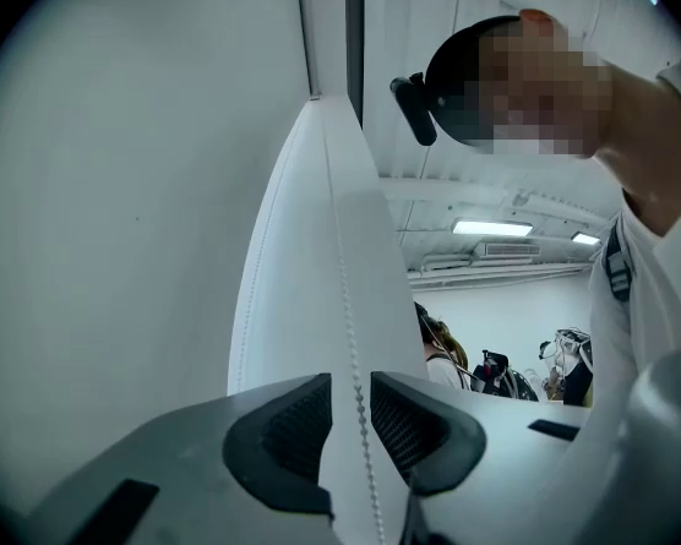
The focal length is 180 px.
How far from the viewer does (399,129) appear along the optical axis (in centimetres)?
113.2

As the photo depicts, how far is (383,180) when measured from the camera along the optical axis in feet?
4.846

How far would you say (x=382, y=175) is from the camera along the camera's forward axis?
1.483 m

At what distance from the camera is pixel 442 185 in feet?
4.810

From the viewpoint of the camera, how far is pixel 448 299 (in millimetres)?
2628

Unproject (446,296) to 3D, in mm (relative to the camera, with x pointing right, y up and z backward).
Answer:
(1672, -373, -2647)

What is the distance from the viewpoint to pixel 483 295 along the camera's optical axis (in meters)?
2.614

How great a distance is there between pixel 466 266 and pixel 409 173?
175.3 cm

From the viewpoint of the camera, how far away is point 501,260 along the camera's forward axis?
90.79 inches

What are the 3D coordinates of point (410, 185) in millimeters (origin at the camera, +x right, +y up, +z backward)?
(603, 761, -1469)

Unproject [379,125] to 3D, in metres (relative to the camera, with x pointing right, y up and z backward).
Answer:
(0.266, 1.056, -1.120)

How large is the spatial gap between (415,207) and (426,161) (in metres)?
0.512

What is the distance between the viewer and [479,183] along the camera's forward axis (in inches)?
57.54

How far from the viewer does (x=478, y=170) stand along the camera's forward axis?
1357 millimetres
